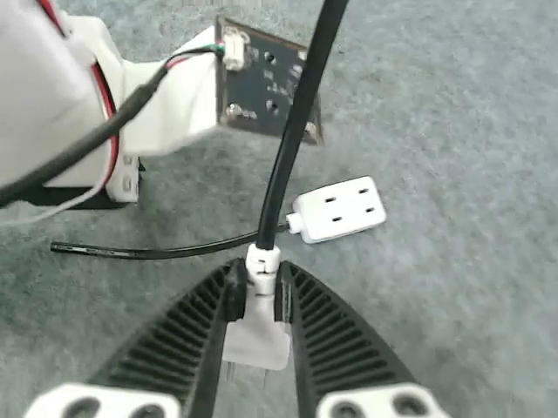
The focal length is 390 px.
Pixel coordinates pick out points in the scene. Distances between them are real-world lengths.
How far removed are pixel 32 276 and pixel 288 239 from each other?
0.450ft

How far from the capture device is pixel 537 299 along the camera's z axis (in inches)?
9.98

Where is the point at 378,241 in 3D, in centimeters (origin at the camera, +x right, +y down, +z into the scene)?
(5.7, 2.0, 24.4)

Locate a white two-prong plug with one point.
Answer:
(257, 333)

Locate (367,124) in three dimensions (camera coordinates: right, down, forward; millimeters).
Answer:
(54, -57, 265)

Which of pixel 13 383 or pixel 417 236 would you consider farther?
pixel 417 236

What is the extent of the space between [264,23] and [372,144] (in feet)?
0.366

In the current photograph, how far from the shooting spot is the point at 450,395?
0.745ft

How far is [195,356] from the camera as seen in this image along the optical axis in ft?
0.292

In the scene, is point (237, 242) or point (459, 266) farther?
point (459, 266)

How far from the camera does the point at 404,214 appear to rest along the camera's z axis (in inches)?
9.92

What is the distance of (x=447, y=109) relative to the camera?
0.919 ft

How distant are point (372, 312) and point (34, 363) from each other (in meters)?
0.180

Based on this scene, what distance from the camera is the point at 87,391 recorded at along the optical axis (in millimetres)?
73

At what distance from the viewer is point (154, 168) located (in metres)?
0.231

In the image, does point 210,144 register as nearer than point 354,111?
Yes

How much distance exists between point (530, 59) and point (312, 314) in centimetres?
30.9

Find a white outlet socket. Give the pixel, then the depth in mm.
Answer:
(339, 210), 229 mm

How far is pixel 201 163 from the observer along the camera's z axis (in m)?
0.237
